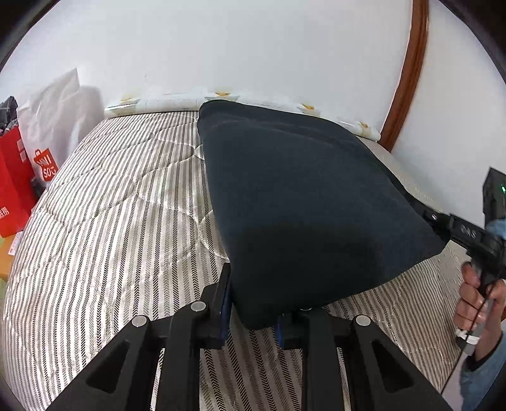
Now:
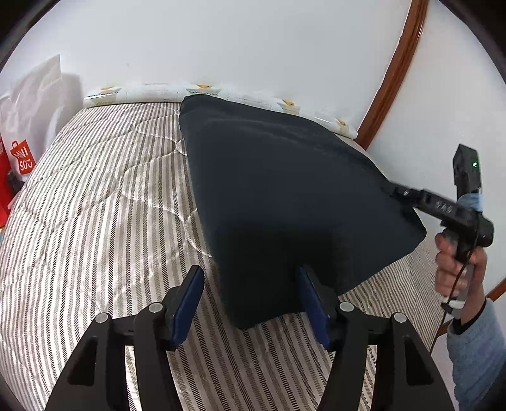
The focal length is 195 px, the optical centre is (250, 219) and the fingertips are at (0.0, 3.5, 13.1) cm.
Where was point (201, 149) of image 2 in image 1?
[219, 152]
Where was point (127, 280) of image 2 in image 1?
[137, 277]
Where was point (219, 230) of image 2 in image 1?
[235, 231]
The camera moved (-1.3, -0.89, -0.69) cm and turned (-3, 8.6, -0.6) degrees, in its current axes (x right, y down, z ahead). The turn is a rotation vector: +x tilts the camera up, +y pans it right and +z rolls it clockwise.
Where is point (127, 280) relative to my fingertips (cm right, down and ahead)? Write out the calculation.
Same point in image 1: (137, 277)
Lens distortion: too large to triangulate
Depth by eye ≈ 12.6 cm
Right of the camera ≈ -9.7 cm
Down from the camera ≈ 4.8 cm
From the fingertips = (right, down, depth) − fingertips = (-9.7, 4.8, 12.6) − (0.0, 3.5, 13.1) = (-9.7, 1.3, -0.5) cm
Between the fingers? no
